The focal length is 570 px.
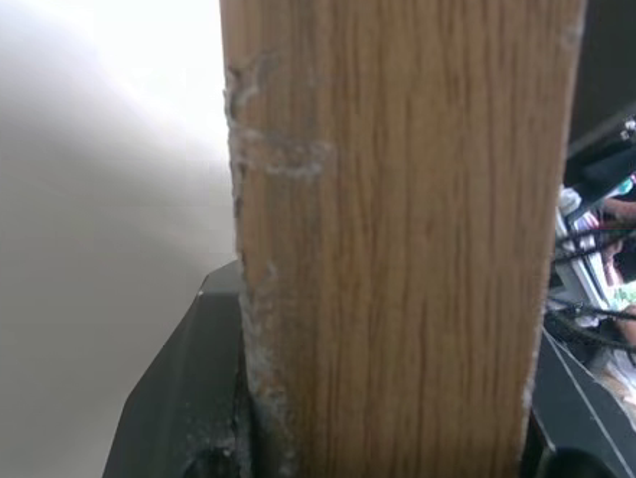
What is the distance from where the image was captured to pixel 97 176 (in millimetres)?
150

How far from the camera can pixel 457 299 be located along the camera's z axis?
5.9 centimetres

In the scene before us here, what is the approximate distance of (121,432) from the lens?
5.9 cm

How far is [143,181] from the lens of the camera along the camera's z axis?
16.2 centimetres

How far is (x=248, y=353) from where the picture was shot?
0.061 meters

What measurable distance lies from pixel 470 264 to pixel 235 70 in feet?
0.101

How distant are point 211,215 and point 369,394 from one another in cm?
12.9

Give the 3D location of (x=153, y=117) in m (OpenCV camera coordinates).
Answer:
(-0.051, -0.037, 0.172)

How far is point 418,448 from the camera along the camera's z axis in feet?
0.200

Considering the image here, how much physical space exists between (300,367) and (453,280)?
18 millimetres

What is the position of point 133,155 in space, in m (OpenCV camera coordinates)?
(-0.054, -0.024, 0.162)

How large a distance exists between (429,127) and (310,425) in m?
0.033

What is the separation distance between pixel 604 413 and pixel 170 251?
12.3cm

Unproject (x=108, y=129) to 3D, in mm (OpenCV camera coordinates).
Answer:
(-59, -31, 157)

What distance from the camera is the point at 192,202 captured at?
175mm

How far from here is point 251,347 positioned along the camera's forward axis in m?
0.061

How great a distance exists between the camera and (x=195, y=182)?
17.8 cm

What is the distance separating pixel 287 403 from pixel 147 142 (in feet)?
0.414
